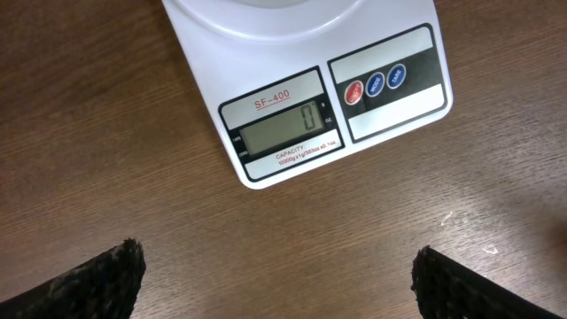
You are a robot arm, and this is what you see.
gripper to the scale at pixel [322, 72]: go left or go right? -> right
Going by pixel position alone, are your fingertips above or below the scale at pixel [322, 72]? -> below
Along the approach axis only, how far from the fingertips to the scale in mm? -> 114
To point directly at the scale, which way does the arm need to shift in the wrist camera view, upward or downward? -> up
